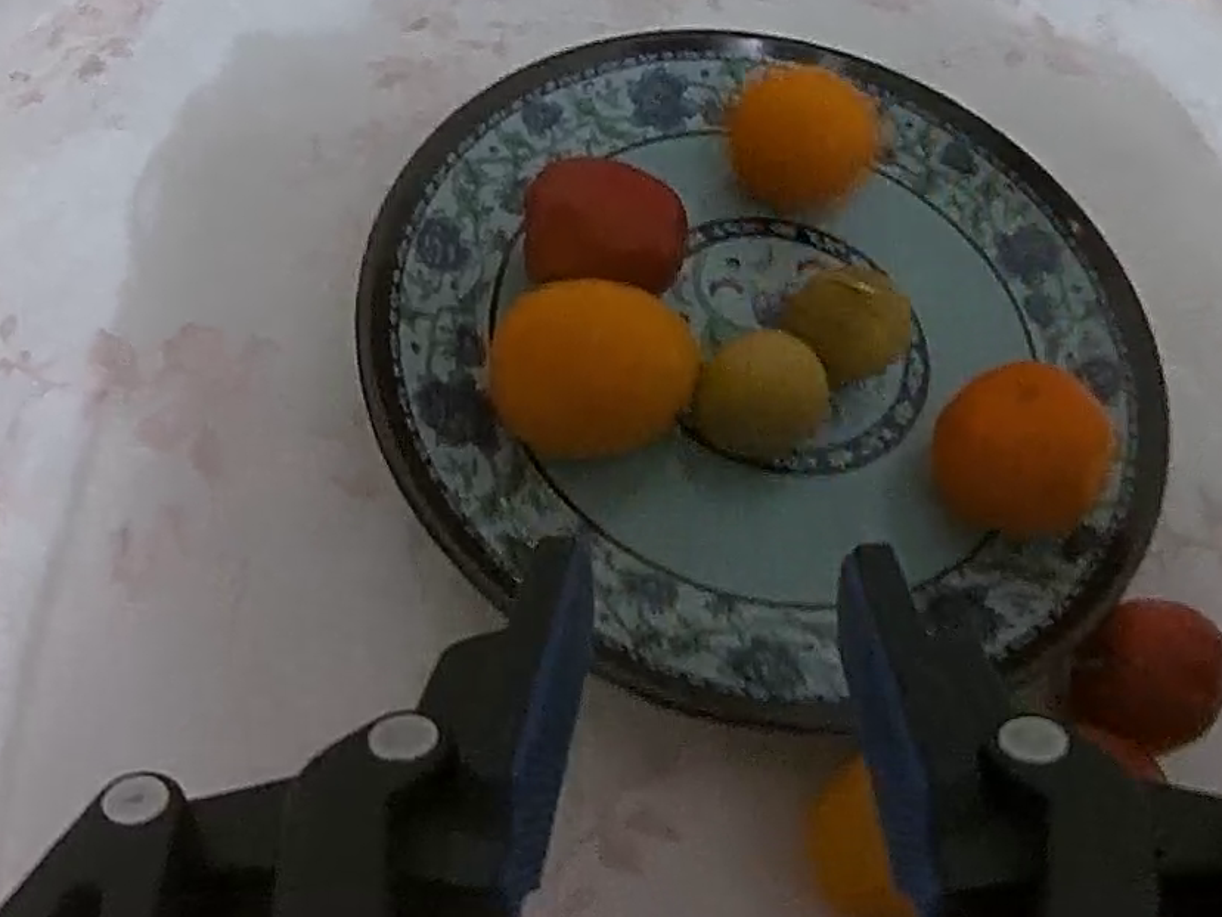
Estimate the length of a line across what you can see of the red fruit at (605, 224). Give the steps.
True size ≈ 3.3 cm
Edge pixels: (523, 217), (687, 231)
Size in pixels = √((687 − 523)² + (231 − 217)²) = 165 px
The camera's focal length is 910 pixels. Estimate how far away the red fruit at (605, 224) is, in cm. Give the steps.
Distance = focal length × true size ÷ size in pixels = 910 × 3.3 ÷ 165 = 18.2 cm
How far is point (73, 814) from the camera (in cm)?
11.1
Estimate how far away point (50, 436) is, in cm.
15.1
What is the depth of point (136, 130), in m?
0.202
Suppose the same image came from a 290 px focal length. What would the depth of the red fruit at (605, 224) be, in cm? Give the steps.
Distance = focal length × true size ÷ size in pixels = 290 × 3.3 ÷ 165 = 5.8 cm
